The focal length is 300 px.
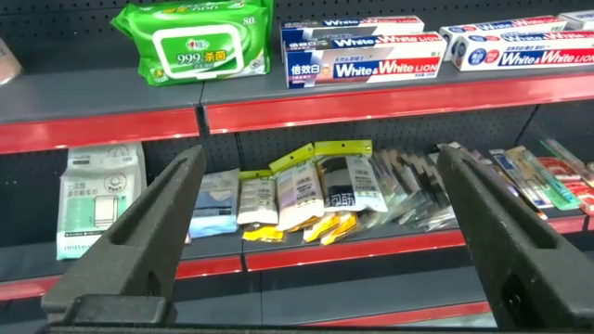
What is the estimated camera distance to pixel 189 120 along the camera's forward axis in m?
0.432

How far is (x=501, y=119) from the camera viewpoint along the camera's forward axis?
872 mm

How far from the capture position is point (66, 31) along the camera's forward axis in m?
0.602

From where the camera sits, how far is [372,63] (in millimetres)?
430

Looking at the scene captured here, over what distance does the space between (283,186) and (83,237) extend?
0.480 meters

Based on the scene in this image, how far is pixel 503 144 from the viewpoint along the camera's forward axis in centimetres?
92.8

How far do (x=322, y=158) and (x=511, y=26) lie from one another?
463mm

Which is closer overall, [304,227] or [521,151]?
[304,227]

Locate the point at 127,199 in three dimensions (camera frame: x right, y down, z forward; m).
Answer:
(-0.391, 0.080, 0.724)

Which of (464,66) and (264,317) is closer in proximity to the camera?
(464,66)

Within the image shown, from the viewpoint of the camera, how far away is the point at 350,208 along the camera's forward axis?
2.195ft

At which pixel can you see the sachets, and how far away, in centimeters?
[306, 189], 74.3 centimeters

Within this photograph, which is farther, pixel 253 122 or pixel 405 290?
pixel 405 290

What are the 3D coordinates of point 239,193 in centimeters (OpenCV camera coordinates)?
(-14.1, 7.1, 80.6)

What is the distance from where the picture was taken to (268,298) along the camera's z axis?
0.991 m

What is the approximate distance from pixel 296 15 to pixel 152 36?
32.6 centimetres

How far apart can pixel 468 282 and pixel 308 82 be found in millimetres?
898

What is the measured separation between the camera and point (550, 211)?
0.760 metres
